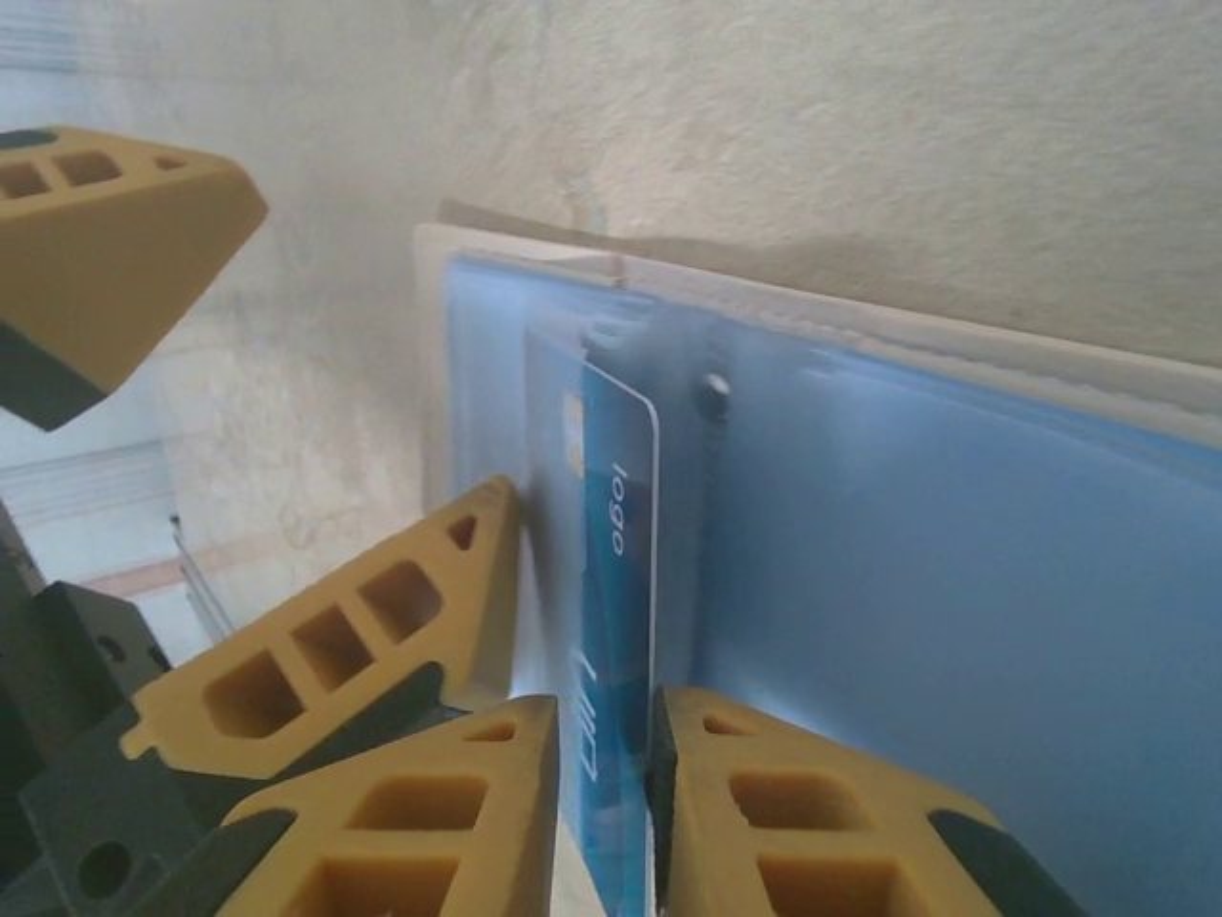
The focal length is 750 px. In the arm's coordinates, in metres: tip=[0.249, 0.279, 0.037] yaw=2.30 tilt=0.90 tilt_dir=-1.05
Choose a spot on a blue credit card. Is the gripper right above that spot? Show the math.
Blue credit card: at (615, 518)
Spot straight below the gripper: (749, 654)
Offset right in the picture ≈ -0.013 m
Offset up in the picture ≈ 0.021 m
Picture right, in the arm's axes = (cos(yaw), sin(yaw)) = (cos(2.30), sin(2.30)) = (-0.666, 0.746)
Picture up, in the arm's axes = (-sin(yaw), cos(yaw)) = (-0.746, -0.666)
Move = offset right × picture right + offset up × picture up = -0.013 × (-0.666, 0.746) + 0.021 × (-0.746, -0.666) = (-0.007, -0.024) m
New position = tip + move = (0.249, 0.279) + (-0.007, -0.024) = (0.242, 0.255) m
Distance to move = √((-0.007)² + (-0.024)²) = 0.025 m
Lined up (within 0.02 m)? 0.025 ≥ 0.02, so no
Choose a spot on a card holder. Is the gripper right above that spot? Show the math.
Card holder: at (955, 575)
Spot straight below the gripper: (749, 654)
Offset right in the picture ≈ 0.028 m
Offset up in the picture ≈ 0.024 m
Picture right, in the arm's axes = (cos(yaw), sin(yaw)) = (cos(2.30), sin(2.30)) = (-0.666, 0.746)
Picture up, in the arm's axes = (-sin(yaw), cos(yaw)) = (-0.746, -0.666)
Move = offset right × picture right + offset up × picture up = 0.028 × (-0.666, 0.746) + 0.024 × (-0.746, -0.666) = (-0.037, 0.005) m
New position = tip + move = (0.249, 0.279) + (-0.037, 0.005) = (0.212, 0.284) m
Distance to move = √((-0.037)² + 0.005²) = 0.037 m
Lined up (within 0.02 m)? 0.037 ≥ 0.02, so no
